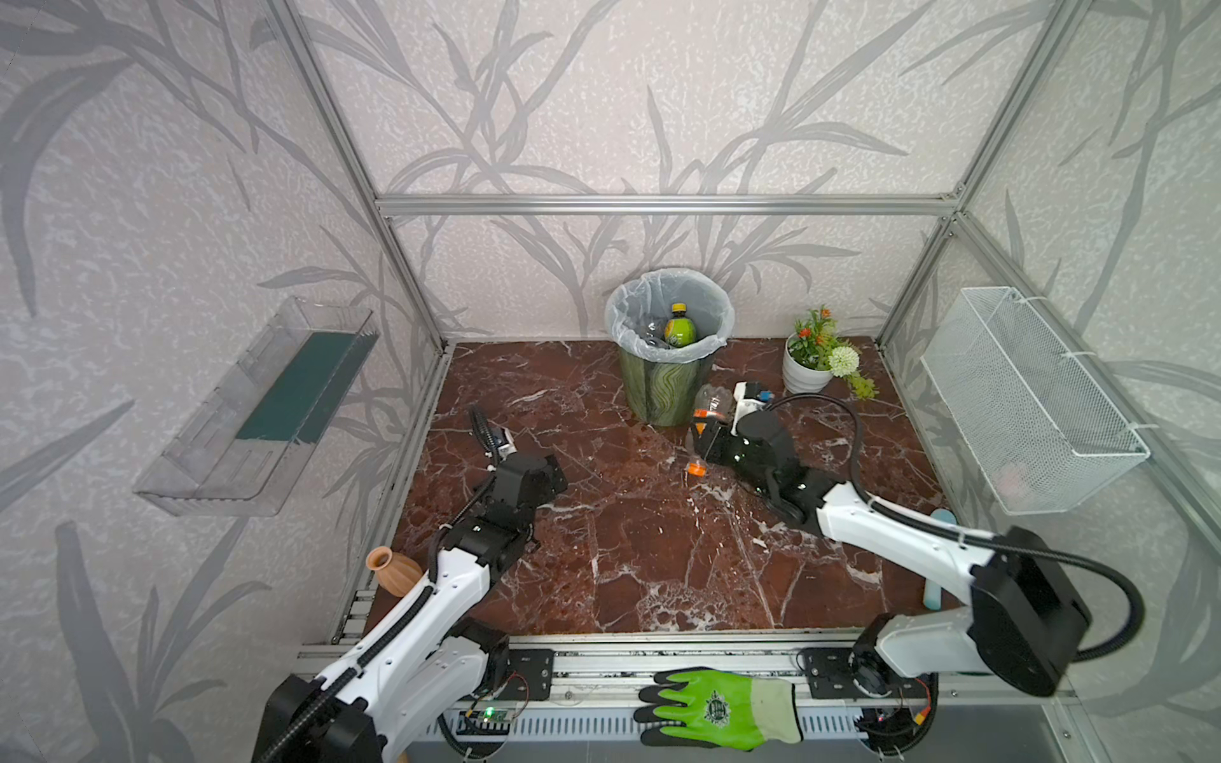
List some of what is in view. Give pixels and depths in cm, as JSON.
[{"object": "green and black work glove", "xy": [706, 707], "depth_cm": 70.8}]
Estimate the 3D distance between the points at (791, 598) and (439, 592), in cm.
60.1
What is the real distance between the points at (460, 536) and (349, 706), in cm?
20.0
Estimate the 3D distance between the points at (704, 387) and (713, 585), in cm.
35.8
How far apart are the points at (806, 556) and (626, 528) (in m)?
0.34
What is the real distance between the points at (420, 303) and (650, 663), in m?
0.93
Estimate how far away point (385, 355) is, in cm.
104.3
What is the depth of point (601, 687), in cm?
74.3
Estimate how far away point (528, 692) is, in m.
0.73
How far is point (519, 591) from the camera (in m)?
0.84
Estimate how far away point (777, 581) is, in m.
0.85
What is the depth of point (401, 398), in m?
1.10
